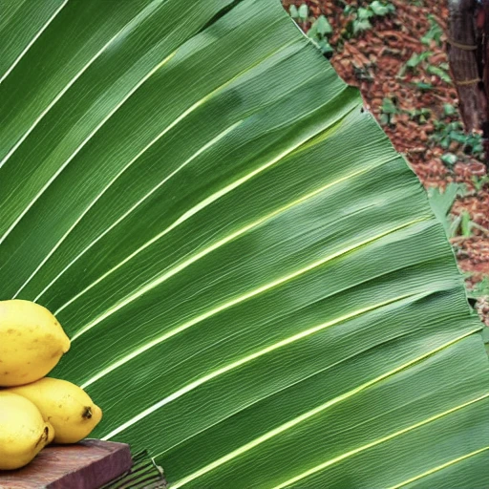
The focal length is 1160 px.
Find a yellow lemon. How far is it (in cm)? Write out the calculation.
Position in the image: (62, 408)
Opposite edges: (27, 384), (93, 428)
Size in pixels = sqrt((93 - 27)**2 + (428 - 384)**2) = 79 px
Physical size ~ 7.5 cm
Distance = focal length * physical size / size in pixels = 1160 * 7.5 / 79 = 110.1 cm
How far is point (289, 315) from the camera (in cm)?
138.3
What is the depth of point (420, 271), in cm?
139.6
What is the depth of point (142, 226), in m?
1.367
